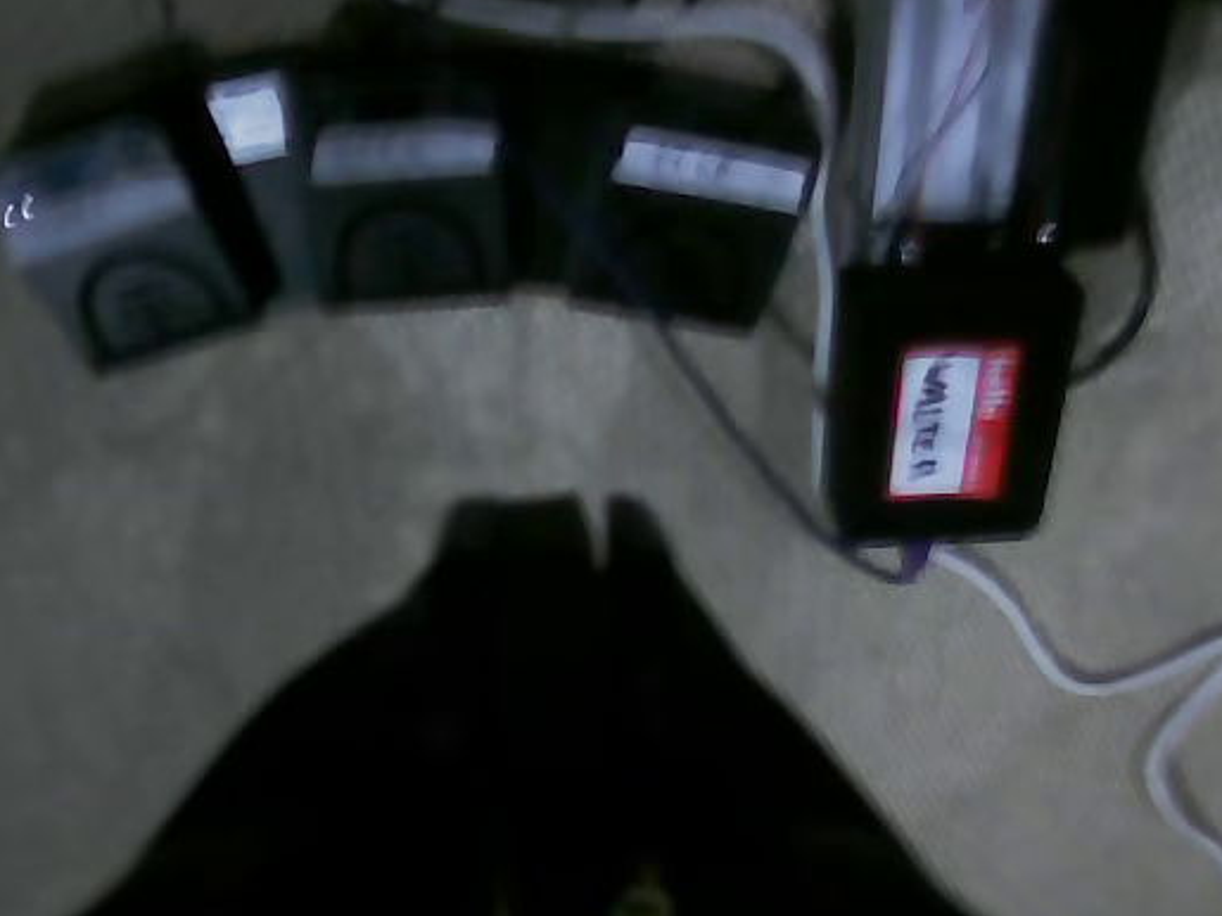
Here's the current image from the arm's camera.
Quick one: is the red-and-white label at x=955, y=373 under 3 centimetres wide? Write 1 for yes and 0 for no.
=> 0
